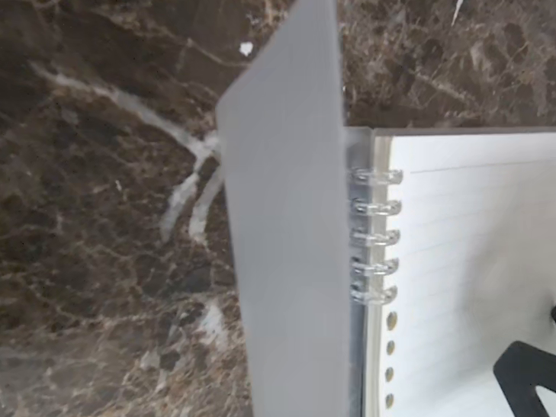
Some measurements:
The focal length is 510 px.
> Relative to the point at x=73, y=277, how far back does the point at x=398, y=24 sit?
Around 2.2in
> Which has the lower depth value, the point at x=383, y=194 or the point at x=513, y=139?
The point at x=383, y=194
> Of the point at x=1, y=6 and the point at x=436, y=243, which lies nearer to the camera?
The point at x=1, y=6
